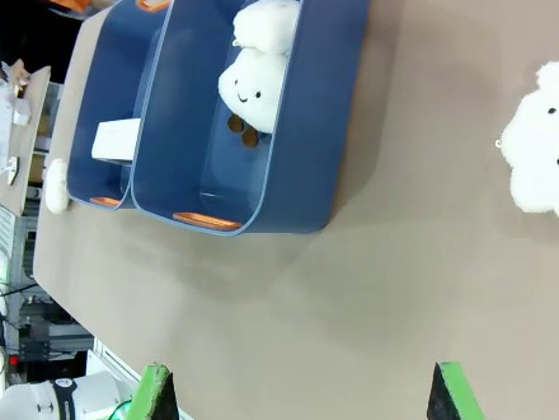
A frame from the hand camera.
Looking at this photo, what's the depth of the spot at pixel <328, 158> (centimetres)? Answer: 37.6 centimetres
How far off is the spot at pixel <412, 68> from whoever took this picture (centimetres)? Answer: 36.4 centimetres
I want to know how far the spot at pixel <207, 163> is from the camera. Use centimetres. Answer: 51.3 centimetres
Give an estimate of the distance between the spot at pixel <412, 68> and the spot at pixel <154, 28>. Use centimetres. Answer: 42.5 centimetres
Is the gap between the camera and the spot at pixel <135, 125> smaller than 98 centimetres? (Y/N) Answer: Y
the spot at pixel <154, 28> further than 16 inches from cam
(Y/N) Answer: Y
